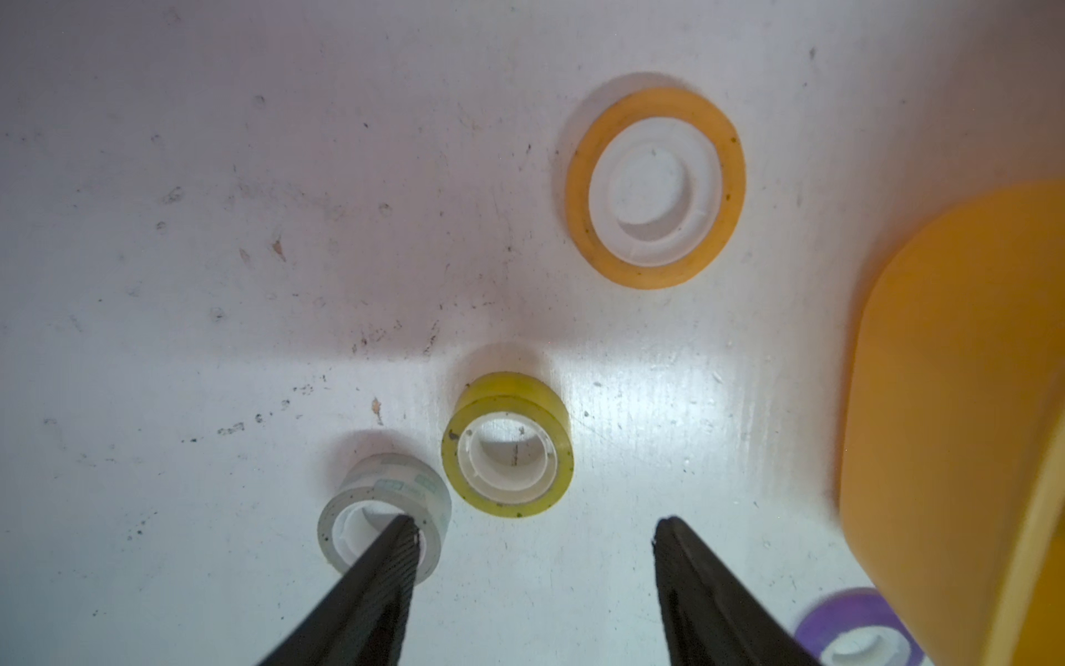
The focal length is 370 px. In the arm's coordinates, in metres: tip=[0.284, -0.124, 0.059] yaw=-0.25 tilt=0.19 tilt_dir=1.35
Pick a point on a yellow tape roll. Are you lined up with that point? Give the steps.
Yellow tape roll: at (505, 447)
Where the gripper would land: (533, 427)
Error right in the picture ≈ -0.011 m
Error up in the picture ≈ -0.009 m
Picture right, in the arm's axes = (cos(yaw), sin(yaw)) = (cos(-0.25), sin(-0.25)) = (0.969, -0.247)
Picture up, in the arm's axes = (-sin(yaw), cos(yaw)) = (0.247, 0.969)
Move = error right × picture right + error up × picture up = -0.011 × (0.969, -0.247) + (-0.009) × (0.247, 0.969) = (-0.013, -0.006) m
New position = tip + move = (0.284, -0.124) + (-0.013, -0.006) = (0.271, -0.130) m
Length of the move = √((-0.013)² + (-0.006)²) = 0.014 m
Lined up (within 0.02 m)? 0.014 < 0.02, so yes
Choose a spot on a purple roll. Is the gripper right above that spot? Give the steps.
Purple roll: at (856, 609)
Where the gripper would land: (533, 427)
Error right in the picture ≈ 0.142 m
Error up in the picture ≈ -0.083 m
Picture right, in the arm's axes = (cos(yaw), sin(yaw)) = (cos(-0.25), sin(-0.25)) = (0.969, -0.247)
Picture up, in the arm's axes = (-sin(yaw), cos(yaw)) = (0.247, 0.969)
Move = error right × picture right + error up × picture up = 0.142 × (0.969, -0.247) + (-0.083) × (0.247, 0.969) = (0.117, -0.116) m
New position = tip + move = (0.284, -0.124) + (0.117, -0.116) = (0.401, -0.240) m
Length of the move = √(0.117² + (-0.116)²) = 0.165 m
Lined up (within 0.02 m)? 0.165 ≥ 0.02, so no
